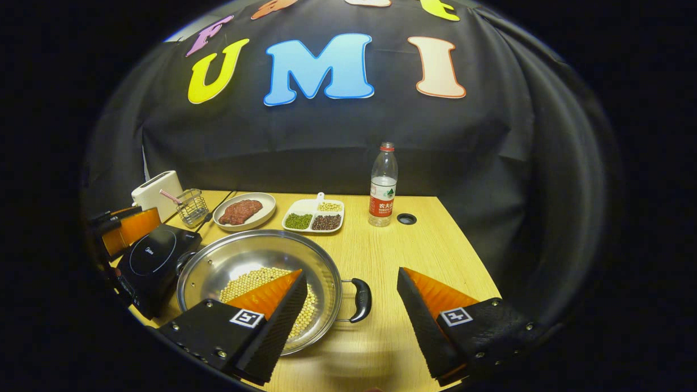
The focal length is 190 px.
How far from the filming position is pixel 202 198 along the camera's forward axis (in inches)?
17.87

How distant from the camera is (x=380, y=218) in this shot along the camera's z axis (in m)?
0.429

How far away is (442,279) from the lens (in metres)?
0.265

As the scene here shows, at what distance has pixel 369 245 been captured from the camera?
377 millimetres

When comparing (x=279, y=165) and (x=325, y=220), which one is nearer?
(x=325, y=220)

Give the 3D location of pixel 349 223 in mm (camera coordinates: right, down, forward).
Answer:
(3, 79, 459)

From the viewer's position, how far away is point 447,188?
0.552 m

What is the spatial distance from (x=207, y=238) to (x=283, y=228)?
231mm

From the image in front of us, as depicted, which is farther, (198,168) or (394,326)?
(198,168)

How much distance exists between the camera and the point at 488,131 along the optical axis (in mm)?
431

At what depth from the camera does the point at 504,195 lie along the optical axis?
466 mm

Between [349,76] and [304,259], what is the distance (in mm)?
543

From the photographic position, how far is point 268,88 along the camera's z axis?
452 millimetres

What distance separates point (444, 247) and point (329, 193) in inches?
15.80

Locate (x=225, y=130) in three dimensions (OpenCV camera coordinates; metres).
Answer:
(-0.452, -0.276, 0.517)

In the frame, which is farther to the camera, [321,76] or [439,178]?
[439,178]

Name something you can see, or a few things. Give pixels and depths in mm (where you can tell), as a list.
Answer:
- shallow round stainless-steel pot (257, 263): 289 mm
- flat black induction cooktop (154, 259)
- clear plastic water bottle (383, 185)
- light wooden bench (417, 256): 332 mm

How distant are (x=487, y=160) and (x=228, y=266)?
2.538 ft
